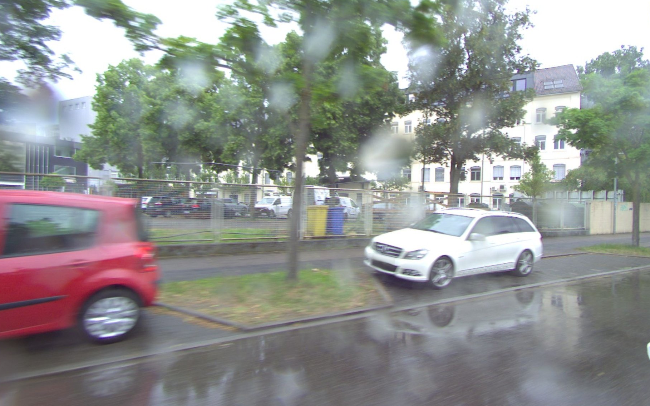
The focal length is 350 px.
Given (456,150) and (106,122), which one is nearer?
(456,150)

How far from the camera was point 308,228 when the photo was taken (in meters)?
11.4

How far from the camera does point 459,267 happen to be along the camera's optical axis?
23.0 ft

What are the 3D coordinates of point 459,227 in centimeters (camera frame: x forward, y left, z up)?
(847, -323, -55)

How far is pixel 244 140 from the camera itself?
68.9 ft

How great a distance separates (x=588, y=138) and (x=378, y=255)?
38.8ft

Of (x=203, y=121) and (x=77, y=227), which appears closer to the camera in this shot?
(x=77, y=227)

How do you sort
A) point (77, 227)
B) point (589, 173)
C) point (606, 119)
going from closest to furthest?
point (77, 227), point (606, 119), point (589, 173)

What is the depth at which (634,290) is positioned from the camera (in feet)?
43.4

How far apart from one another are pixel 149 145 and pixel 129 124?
4746 mm

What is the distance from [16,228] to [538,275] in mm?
9167

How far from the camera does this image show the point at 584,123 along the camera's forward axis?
1343 cm

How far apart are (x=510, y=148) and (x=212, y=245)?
47.8 ft

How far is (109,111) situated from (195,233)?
2150 cm

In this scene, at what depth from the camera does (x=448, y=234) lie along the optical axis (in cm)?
706

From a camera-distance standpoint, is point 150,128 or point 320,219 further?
point 150,128

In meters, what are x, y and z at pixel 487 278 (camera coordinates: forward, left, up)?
(7.39, -3.41, -1.53)

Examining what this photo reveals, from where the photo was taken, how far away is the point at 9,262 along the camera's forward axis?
10.8 feet

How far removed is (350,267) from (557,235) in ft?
47.5

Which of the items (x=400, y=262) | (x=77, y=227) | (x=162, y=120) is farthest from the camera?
(x=162, y=120)

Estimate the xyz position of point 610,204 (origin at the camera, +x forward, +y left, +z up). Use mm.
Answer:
(21048, -17000, -64)

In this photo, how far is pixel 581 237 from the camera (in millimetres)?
16431

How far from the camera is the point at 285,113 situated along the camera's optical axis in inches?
235
